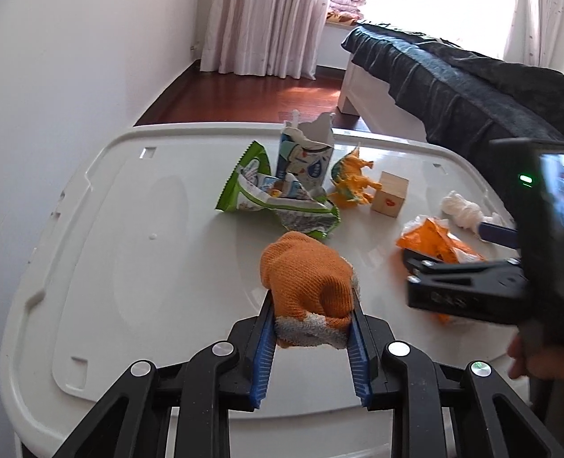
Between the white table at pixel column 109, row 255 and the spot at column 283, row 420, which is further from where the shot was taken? The white table at pixel column 109, row 255.
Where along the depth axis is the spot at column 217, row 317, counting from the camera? 19.9 cm.
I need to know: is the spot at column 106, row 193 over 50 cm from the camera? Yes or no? No.
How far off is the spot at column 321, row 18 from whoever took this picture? 140.9 cm.
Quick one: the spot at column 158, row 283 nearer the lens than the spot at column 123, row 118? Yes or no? Yes.
